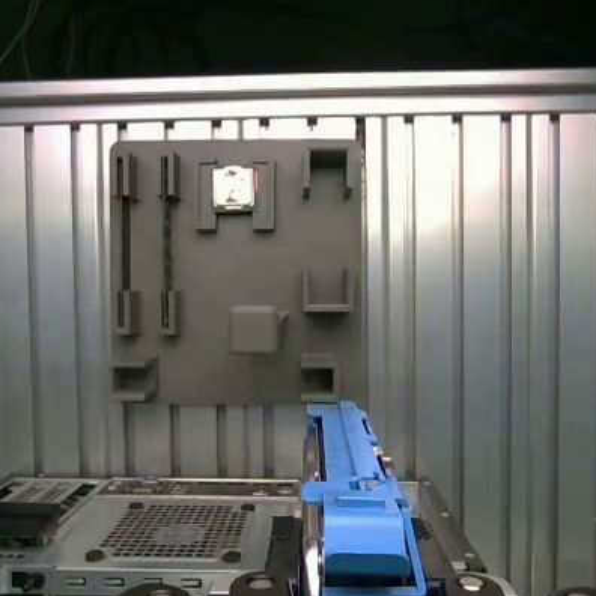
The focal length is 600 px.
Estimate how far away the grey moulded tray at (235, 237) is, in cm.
49.5
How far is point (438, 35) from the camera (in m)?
1.31
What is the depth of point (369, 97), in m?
0.49
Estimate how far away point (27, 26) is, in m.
1.34
